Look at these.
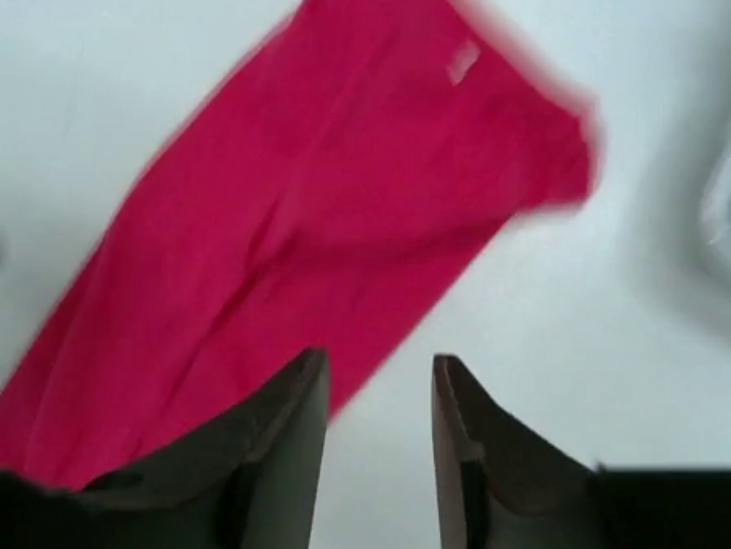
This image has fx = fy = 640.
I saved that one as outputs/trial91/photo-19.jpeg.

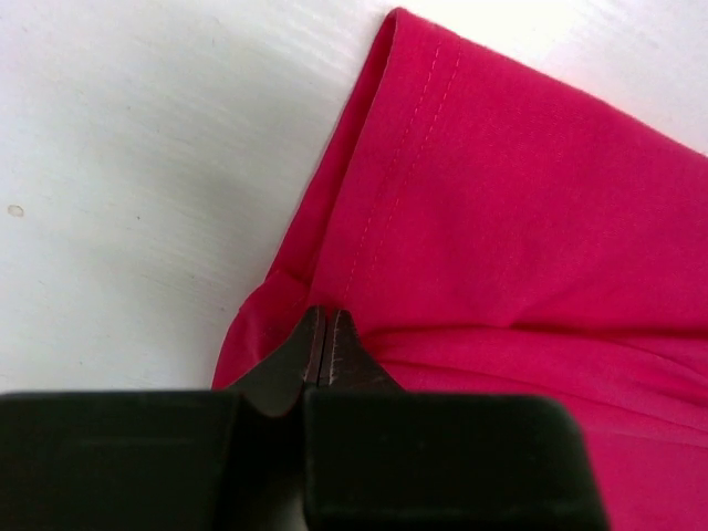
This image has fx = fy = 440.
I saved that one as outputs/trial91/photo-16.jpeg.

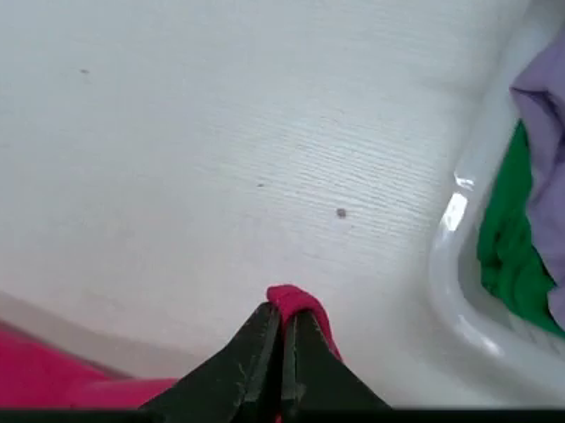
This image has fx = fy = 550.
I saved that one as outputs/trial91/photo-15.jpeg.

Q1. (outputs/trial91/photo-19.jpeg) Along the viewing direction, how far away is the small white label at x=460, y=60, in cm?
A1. 43.4 centimeters

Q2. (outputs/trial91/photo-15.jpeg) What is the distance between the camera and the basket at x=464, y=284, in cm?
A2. 25.0 centimeters

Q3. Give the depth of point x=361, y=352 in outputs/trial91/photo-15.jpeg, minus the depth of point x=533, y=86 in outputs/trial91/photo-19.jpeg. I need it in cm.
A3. -8.4 centimeters

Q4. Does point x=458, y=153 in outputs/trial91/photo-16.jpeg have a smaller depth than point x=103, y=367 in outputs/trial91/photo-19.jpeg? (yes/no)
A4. yes

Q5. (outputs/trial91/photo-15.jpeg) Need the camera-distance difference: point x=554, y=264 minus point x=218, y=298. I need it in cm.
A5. -10.2 centimeters

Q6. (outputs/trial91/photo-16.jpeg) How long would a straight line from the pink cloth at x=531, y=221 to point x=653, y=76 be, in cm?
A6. 5.4 centimeters

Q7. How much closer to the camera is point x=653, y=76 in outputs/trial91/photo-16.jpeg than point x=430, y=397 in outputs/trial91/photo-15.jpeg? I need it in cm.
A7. 19.9 centimeters

